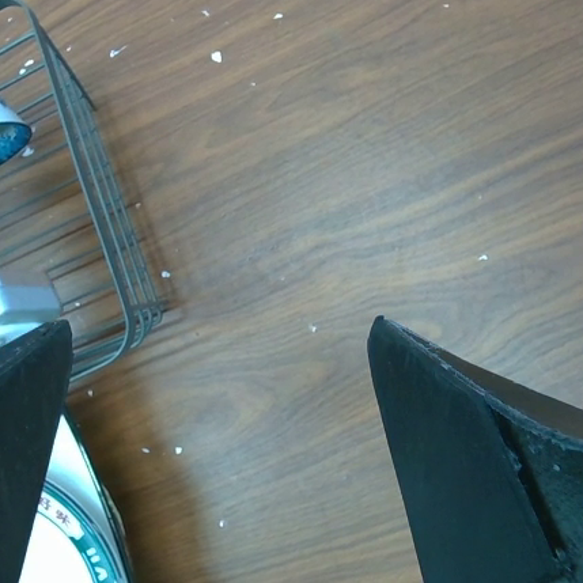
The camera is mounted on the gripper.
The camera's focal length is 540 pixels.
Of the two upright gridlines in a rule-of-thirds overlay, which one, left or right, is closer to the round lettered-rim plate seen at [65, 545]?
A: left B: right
A: left
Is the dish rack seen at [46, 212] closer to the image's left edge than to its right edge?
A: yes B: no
A: yes
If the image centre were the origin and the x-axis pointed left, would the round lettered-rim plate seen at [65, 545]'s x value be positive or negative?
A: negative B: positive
B: positive
